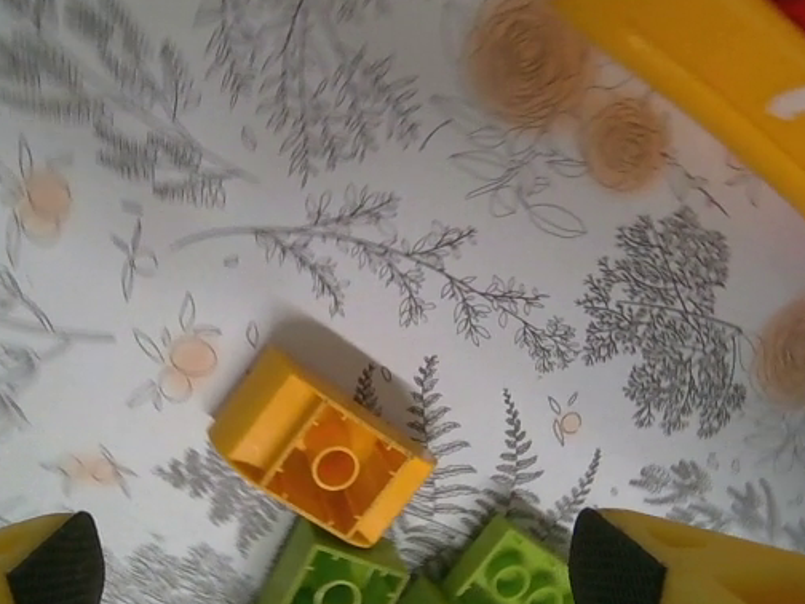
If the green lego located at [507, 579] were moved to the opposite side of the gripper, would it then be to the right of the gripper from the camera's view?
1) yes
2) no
2
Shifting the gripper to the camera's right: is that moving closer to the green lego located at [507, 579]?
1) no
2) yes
2
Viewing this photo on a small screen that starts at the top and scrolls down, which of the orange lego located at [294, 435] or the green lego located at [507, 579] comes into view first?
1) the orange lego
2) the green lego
1
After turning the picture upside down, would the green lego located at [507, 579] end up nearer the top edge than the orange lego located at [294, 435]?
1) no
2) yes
2
